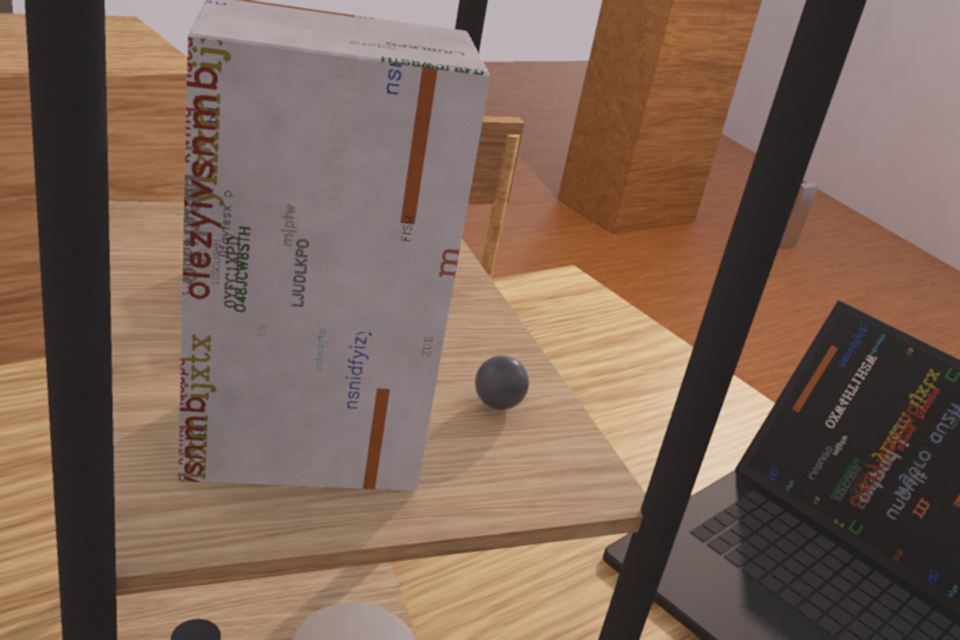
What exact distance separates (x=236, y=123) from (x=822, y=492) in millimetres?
783

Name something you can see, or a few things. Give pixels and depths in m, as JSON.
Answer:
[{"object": "box", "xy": [319, 241], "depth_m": 0.323}]

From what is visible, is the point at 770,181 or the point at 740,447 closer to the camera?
the point at 770,181

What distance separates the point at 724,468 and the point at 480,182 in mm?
1024

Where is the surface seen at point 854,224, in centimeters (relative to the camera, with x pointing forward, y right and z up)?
(427.9, 169.0, 43.1)

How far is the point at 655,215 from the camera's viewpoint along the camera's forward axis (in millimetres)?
3786

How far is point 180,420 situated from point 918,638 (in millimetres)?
701

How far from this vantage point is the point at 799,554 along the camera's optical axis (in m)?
0.874

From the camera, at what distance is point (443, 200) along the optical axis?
0.322 m

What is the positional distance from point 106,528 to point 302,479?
0.088m

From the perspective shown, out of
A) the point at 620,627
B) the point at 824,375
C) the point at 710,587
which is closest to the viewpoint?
the point at 620,627

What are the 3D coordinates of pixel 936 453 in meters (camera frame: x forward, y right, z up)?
(0.877, 0.422, -0.123)

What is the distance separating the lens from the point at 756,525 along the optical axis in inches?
35.44

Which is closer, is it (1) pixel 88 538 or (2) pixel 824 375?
(1) pixel 88 538

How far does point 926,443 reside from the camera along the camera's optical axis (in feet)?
2.898

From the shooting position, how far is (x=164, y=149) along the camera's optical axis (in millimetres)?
1706

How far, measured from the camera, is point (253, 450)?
0.363 metres

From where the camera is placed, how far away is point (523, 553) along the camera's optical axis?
832mm
